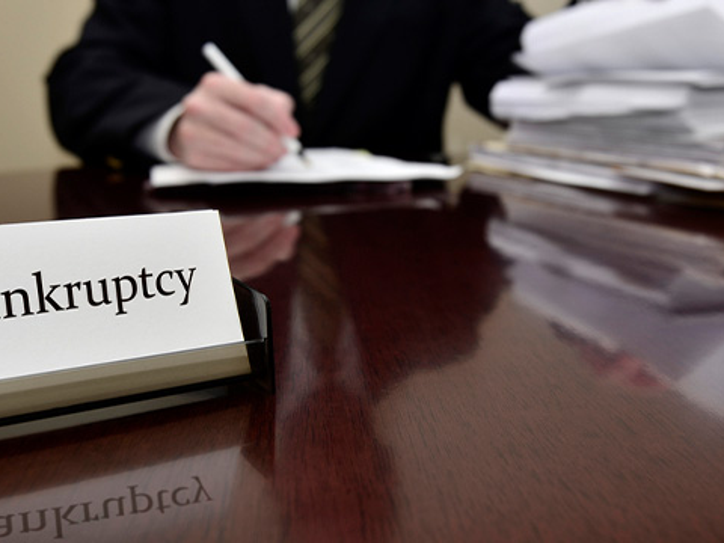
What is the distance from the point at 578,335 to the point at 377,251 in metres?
0.19

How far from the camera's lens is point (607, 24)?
0.69 metres

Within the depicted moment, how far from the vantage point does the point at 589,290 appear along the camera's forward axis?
0.36 metres

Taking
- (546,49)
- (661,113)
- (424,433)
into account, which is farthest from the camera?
(546,49)

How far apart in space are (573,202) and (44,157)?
1638 mm

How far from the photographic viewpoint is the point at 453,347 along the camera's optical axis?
27cm

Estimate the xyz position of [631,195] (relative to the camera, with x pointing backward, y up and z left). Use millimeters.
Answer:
(-689, 75, -266)

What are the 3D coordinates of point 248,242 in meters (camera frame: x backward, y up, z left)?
(-0.48, 0.02, 0.08)

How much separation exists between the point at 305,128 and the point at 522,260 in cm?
91

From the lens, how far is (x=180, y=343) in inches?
8.3

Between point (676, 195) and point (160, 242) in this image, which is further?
point (676, 195)

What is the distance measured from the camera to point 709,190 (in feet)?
1.94

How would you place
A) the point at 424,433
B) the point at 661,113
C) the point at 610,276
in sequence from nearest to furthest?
the point at 424,433
the point at 610,276
the point at 661,113

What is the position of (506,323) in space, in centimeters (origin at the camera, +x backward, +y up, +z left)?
(-30, -2, -6)

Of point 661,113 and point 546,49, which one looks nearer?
point 661,113

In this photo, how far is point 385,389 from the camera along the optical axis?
0.77 ft

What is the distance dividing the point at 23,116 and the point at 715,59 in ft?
5.65

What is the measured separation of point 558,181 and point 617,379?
0.57 meters

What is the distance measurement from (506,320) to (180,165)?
66 cm

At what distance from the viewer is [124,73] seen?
38.6 inches

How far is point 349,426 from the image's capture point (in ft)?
0.68

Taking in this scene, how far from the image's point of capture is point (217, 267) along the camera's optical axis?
0.22 m
